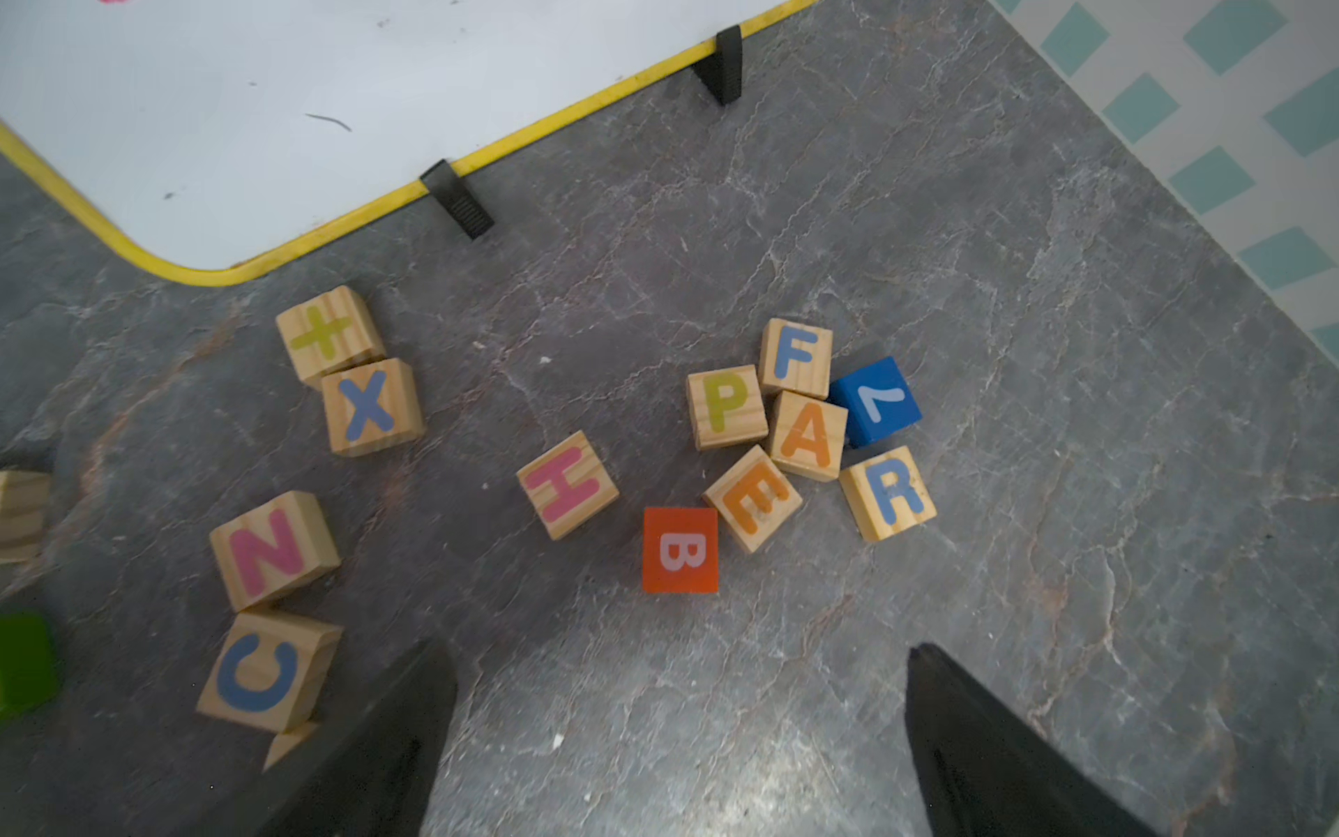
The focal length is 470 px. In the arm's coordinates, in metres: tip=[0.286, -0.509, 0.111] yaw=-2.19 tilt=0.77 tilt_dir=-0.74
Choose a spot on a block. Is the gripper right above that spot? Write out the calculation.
Block: at (808, 436)
Where the gripper would land: (648, 614)
Error right in the image ≈ 0.066 m
Error up in the image ≈ 0.067 m
Image right, in the arm's axes = (cos(yaw), sin(yaw)) = (cos(-2.19), sin(-2.19)) = (-0.580, -0.814)
Image up, in the arm's axes = (-sin(yaw), cos(yaw)) = (0.814, -0.580)
Move = error right * image right + error up * image up = 0.066 * (-0.580, -0.814) + 0.067 * (0.814, -0.580) = (0.016, -0.093) m
New position = tip + move = (0.286, -0.509) + (0.016, -0.093) = (0.302, -0.602) m
Distance to move = sqrt(0.016^2 + (-0.093)^2) = 0.094 m
Lined up (within 0.02 m)? 0.094 >= 0.02, so no
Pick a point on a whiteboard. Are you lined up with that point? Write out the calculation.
Whiteboard: at (219, 108)
Where the gripper would land: (648, 614)
Error right in the image ≈ -0.145 m
Error up in the image ≈ 0.151 m
Image right, in the arm's axes = (cos(yaw), sin(yaw)) = (cos(-2.19), sin(-2.19)) = (-0.580, -0.814)
Image up, in the arm's axes = (-sin(yaw), cos(yaw)) = (0.814, -0.580)
Move = error right * image right + error up * image up = -0.145 * (-0.580, -0.814) + 0.151 * (0.814, -0.580) = (0.207, 0.030) m
New position = tip + move = (0.286, -0.509) + (0.207, 0.030) = (0.493, -0.479) m
Distance to move = sqrt(0.207^2 + 0.030^2) = 0.209 m
Lined up (within 0.02 m)? 0.209 >= 0.02, so no
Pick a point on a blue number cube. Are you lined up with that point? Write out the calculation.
Blue number cube: at (875, 400)
Where the gripper would land: (648, 614)
Error right in the image ≈ 0.098 m
Error up in the image ≈ 0.083 m
Image right, in the arm's axes = (cos(yaw), sin(yaw)) = (cos(-2.19), sin(-2.19)) = (-0.580, -0.814)
Image up, in the arm's axes = (-sin(yaw), cos(yaw)) = (0.814, -0.580)
Move = error right * image right + error up * image up = 0.098 * (-0.580, -0.814) + 0.083 * (0.814, -0.580) = (0.011, -0.128) m
New position = tip + move = (0.286, -0.509) + (0.011, -0.128) = (0.297, -0.637) m
Distance to move = sqrt(0.011^2 + (-0.128)^2) = 0.128 m
Lined up (within 0.02 m)? 0.128 >= 0.02, so no
